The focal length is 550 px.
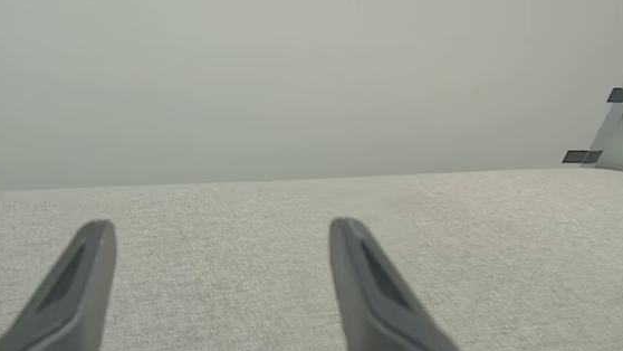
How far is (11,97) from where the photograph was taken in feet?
1.652

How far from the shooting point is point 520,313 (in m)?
0.324

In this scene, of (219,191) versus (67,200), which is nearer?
(67,200)

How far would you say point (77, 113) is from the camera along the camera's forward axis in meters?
0.538

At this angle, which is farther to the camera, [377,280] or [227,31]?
[227,31]

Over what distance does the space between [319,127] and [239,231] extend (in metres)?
0.342

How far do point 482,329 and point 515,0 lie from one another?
19.00 inches

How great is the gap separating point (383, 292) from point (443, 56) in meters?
0.620

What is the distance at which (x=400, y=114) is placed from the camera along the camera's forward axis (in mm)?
696

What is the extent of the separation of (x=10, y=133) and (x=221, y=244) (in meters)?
0.338

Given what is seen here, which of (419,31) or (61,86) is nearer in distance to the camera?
(61,86)

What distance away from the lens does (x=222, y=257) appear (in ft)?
1.005

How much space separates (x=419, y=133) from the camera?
72.3cm

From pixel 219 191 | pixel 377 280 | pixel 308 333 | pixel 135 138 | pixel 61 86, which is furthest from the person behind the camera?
pixel 135 138

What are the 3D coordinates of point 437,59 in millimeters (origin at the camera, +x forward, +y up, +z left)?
(676, 133, -141)

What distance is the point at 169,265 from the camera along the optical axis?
28.7cm

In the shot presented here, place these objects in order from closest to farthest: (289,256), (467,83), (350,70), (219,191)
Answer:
1. (289,256)
2. (219,191)
3. (350,70)
4. (467,83)

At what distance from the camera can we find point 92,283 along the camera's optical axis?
0.082 meters

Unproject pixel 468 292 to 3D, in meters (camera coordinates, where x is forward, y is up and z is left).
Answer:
(0.330, -0.067, -0.088)

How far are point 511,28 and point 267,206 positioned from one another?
0.445 metres

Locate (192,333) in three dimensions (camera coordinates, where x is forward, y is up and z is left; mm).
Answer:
(245, -74, 54)

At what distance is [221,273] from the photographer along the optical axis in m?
0.292

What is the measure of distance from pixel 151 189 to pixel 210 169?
25.4 centimetres
